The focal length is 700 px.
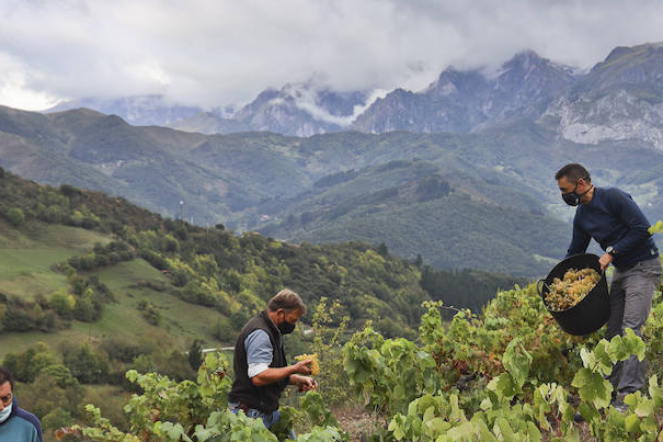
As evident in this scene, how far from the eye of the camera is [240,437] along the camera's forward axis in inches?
182

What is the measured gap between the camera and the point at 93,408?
6.91 m

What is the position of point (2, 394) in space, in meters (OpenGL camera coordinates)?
(-2.28, -1.26, -5.43)

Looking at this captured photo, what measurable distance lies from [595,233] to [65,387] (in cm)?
6310

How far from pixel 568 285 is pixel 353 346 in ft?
7.32

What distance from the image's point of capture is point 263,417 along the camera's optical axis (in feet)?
20.0

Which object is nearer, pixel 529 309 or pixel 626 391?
pixel 626 391

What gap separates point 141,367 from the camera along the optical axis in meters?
64.4

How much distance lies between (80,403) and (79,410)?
5.61m

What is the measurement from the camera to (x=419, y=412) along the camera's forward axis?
183 inches

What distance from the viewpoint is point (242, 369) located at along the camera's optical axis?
614 centimetres

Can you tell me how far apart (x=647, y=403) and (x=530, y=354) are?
3847mm

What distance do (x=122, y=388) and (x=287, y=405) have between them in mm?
65013

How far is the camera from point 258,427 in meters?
4.72

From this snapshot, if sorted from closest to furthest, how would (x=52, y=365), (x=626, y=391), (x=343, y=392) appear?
(x=626, y=391)
(x=343, y=392)
(x=52, y=365)

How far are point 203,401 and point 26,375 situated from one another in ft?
223

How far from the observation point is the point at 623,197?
548 centimetres

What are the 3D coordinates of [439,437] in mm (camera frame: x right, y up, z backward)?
(546, -1075, -3361)

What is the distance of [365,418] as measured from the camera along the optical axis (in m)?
9.08

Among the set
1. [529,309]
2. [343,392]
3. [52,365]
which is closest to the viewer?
[529,309]

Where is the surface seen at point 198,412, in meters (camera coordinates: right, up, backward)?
(-1.33, -2.04, -7.63)

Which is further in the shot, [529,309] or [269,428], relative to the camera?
[529,309]
